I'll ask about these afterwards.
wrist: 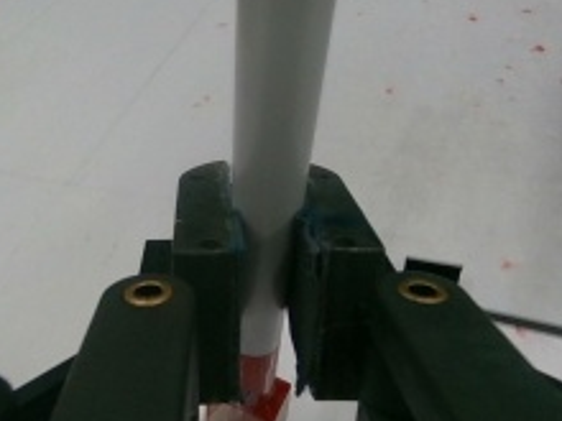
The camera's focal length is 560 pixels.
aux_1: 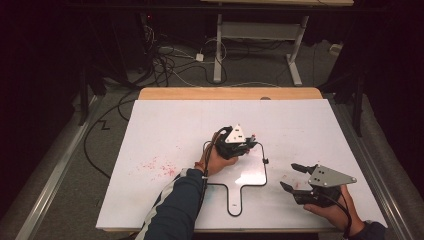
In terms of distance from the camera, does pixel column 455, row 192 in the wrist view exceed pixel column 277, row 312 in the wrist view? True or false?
True.
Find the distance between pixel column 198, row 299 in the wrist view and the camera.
3.1 inches.
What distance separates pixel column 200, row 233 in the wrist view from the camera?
3.3 inches.
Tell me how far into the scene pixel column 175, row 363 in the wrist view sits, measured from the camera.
2.4 inches.
